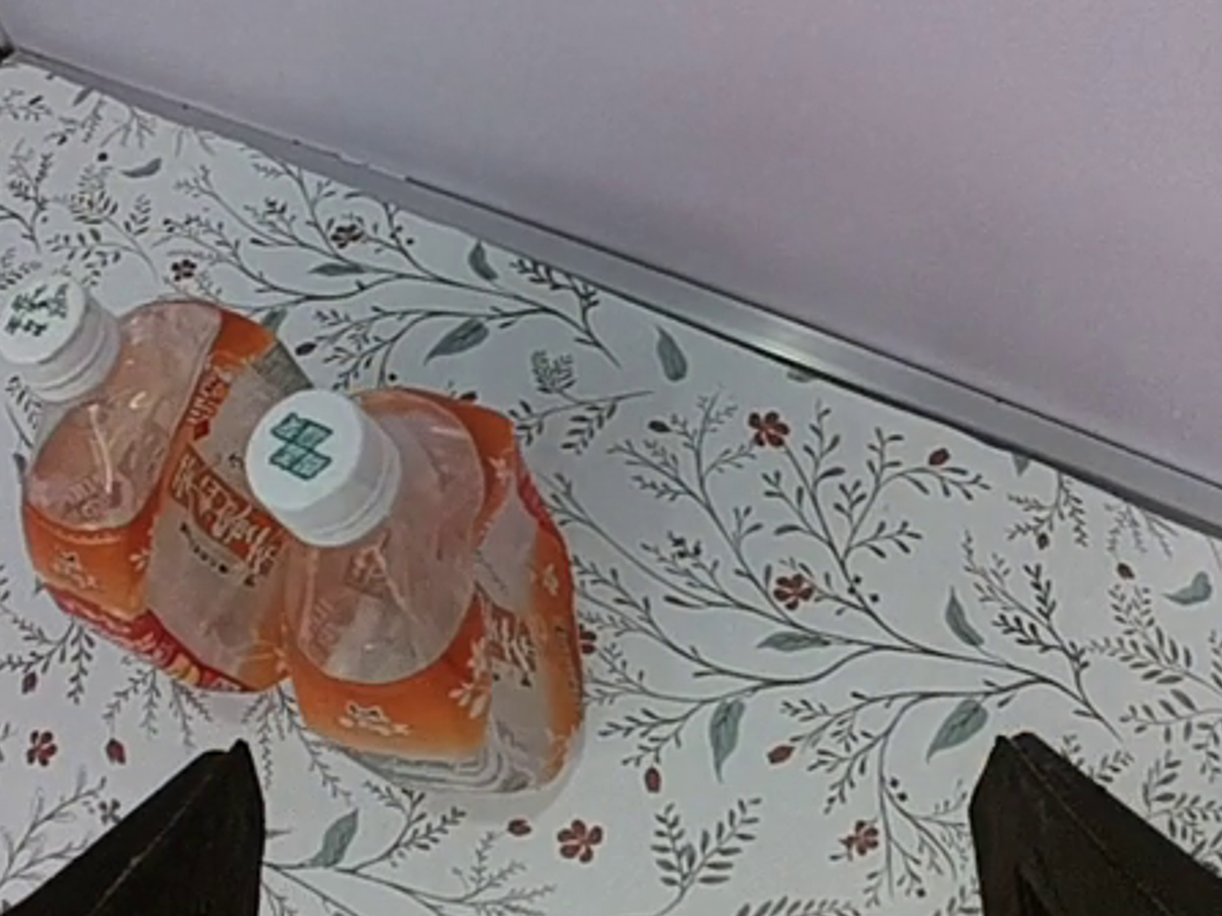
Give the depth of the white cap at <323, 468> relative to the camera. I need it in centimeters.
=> 18.3
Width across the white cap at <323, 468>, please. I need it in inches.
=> 1.4
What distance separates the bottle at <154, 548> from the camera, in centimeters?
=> 24.8
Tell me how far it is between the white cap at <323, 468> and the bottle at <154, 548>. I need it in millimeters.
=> 106
